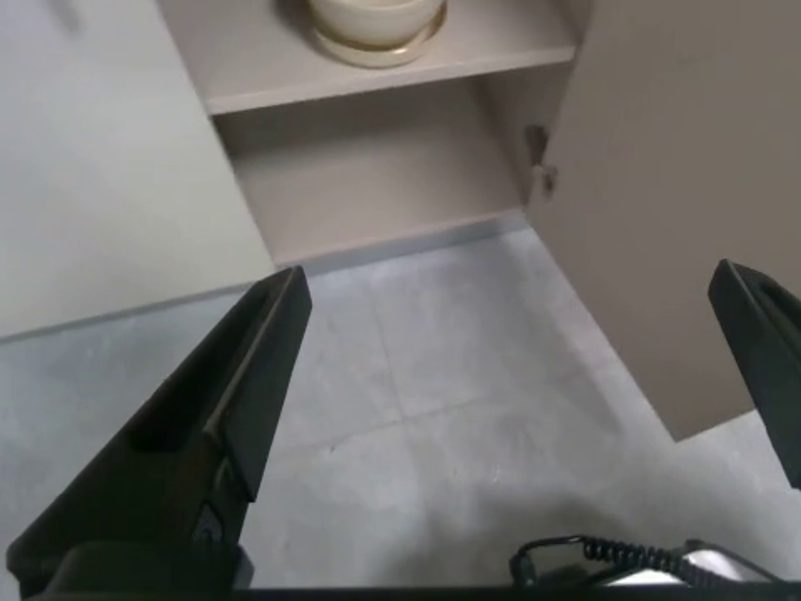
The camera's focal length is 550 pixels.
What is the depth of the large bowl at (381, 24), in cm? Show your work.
Real size ≈ 9.9 cm
Edge pixels: (319, 24), (428, 24)
Size in pixels = 428 - 319 = 109 px
Distance = focal length × real size / size in pixels = 550 × 9.9 / 109 = 50.0 cm
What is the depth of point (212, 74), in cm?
49.9
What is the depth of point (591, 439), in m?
0.805
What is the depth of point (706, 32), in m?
0.407
